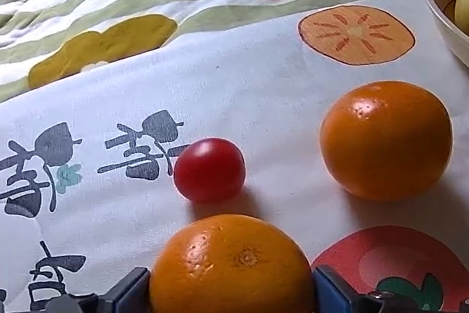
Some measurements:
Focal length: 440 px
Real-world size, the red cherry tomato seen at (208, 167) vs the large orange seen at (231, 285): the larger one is the large orange.
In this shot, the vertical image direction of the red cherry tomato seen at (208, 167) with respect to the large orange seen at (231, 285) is up.
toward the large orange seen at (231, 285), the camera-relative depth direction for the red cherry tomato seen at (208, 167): closer
